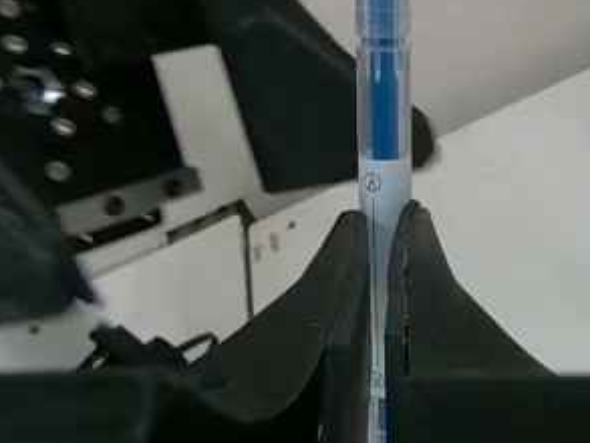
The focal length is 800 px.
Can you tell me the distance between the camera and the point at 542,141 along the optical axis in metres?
0.71

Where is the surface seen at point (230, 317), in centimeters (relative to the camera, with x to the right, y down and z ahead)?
(-5.5, 8.4, 74.5)

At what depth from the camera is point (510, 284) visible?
61.3 cm

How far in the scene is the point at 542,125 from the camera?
731mm

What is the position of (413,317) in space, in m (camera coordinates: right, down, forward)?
(0.014, 0.011, 0.092)

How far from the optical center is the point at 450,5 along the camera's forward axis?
75.4 centimetres

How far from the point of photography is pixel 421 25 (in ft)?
2.51

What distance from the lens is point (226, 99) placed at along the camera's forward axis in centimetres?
80.1

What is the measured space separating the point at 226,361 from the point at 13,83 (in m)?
0.17

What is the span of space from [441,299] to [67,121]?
0.557 feet

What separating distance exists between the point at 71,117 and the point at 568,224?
48.1cm

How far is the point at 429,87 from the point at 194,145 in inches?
9.77

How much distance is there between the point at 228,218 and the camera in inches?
33.87

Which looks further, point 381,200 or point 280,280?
point 280,280

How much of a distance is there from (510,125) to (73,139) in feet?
1.92

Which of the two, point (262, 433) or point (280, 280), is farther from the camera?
point (280, 280)

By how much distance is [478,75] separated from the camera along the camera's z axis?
2.624ft

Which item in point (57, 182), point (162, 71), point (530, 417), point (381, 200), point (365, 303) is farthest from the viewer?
point (162, 71)

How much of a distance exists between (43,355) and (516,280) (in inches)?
13.28

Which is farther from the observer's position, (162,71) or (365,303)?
(162,71)

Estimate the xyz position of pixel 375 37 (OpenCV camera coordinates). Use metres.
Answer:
(0.014, -0.033, 0.138)

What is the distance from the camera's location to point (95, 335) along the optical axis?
54.1 cm

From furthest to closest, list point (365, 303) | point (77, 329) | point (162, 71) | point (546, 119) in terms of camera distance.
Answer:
point (162, 71) → point (546, 119) → point (77, 329) → point (365, 303)
